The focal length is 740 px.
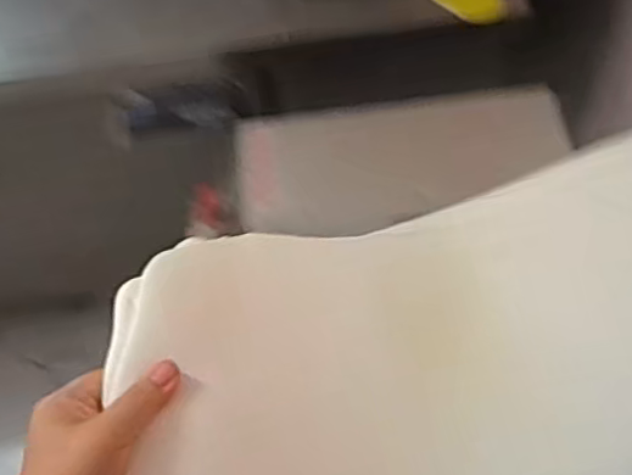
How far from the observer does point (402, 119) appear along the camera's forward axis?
0.77m

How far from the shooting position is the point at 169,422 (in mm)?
417

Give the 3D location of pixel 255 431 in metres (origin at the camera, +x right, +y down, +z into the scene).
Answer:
(-0.037, 0.119, 0.451)

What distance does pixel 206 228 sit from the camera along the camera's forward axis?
2.783ft

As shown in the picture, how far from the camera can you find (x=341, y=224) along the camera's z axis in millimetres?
766

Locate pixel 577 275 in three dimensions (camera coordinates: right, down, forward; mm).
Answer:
(175, 26, 488)

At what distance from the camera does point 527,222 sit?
509 millimetres

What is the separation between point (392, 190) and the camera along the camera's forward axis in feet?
2.52

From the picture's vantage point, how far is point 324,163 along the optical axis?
776 mm

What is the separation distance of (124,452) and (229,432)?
0.208 feet

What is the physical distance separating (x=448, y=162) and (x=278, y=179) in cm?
17.5

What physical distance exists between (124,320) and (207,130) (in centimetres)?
72.3

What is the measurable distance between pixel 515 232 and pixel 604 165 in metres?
0.07

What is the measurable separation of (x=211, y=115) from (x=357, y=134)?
0.42 meters

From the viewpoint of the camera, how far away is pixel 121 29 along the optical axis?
3.934 ft

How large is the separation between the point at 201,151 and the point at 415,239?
67.9cm

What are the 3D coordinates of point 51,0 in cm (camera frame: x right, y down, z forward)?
(-39.8, -35.6, 118.2)

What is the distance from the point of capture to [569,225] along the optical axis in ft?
1.62
